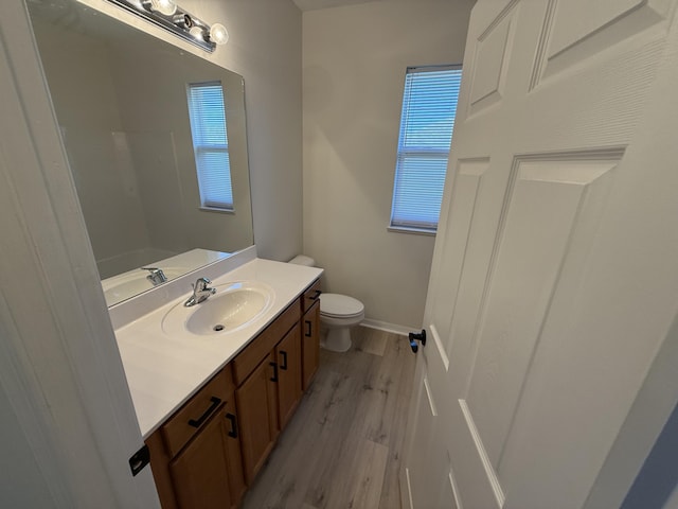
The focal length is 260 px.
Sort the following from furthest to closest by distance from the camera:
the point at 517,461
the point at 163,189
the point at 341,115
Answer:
the point at 341,115, the point at 163,189, the point at 517,461

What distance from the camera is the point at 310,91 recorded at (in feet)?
6.91

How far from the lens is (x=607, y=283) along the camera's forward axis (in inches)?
11.5

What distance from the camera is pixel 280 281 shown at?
4.91 feet

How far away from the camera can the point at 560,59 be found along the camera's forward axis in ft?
1.30

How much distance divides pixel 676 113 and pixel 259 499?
178 centimetres

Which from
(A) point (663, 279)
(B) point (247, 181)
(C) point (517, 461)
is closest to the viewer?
(A) point (663, 279)

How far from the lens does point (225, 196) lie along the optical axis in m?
1.54

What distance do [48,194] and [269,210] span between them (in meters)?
1.63

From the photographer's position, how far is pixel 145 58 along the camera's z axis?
41.4 inches

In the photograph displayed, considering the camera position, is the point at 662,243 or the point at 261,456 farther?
the point at 261,456

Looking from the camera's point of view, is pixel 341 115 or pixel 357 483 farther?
pixel 341 115

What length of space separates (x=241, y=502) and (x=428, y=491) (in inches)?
35.9

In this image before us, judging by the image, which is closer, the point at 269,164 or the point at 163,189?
the point at 163,189

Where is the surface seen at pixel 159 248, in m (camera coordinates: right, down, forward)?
(-0.83, -0.03, 1.23)

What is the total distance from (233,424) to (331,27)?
2.51 meters

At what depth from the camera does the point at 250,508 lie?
1.22 m

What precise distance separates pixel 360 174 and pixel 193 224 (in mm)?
1333

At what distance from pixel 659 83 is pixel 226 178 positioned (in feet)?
5.31

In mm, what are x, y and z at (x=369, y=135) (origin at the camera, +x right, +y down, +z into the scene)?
(236, -933, 2066)

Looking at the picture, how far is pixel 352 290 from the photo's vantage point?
2.55 metres

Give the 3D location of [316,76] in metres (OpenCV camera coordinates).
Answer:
(-0.18, -1.39, 2.06)

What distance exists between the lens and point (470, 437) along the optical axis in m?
0.59
